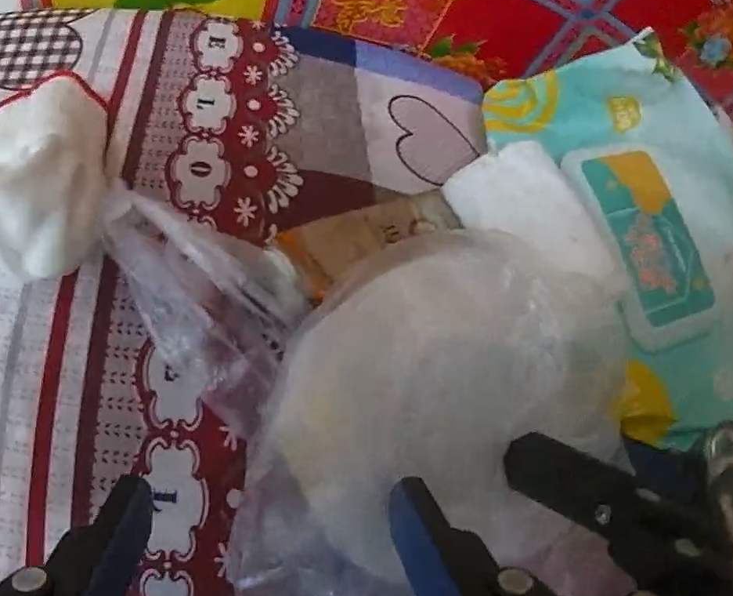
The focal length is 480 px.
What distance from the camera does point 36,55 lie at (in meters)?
0.165

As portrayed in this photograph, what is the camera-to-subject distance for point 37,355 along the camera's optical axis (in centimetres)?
12.2

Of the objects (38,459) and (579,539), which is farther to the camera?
(579,539)

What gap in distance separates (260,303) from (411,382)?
0.171ft

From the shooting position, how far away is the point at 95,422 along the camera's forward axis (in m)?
0.121

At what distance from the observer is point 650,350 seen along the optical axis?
0.176 m

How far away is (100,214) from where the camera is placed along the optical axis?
13.0cm

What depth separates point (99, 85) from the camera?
17.1 cm

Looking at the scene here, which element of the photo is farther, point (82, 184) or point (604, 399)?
point (604, 399)

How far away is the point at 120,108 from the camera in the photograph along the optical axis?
0.170m

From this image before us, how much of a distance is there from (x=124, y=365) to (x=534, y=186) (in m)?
0.166

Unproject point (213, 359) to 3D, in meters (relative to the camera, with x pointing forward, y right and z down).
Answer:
(0.142, -0.047, 0.019)

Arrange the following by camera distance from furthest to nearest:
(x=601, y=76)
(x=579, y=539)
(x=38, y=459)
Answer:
(x=601, y=76), (x=579, y=539), (x=38, y=459)

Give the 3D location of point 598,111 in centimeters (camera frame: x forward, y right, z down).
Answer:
(21.2, 12.2, -9.6)

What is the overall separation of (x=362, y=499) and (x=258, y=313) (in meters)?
0.066

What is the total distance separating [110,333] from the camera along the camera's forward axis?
13.4 cm

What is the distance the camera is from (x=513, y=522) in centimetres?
13.2

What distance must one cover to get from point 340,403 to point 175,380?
0.053m

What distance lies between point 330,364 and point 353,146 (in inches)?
4.51

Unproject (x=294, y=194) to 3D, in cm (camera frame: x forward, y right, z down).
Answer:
(18.0, -2.6, -4.0)

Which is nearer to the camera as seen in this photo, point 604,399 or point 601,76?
point 604,399

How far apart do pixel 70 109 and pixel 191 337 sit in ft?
0.296

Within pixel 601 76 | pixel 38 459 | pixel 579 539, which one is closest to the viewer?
pixel 38 459
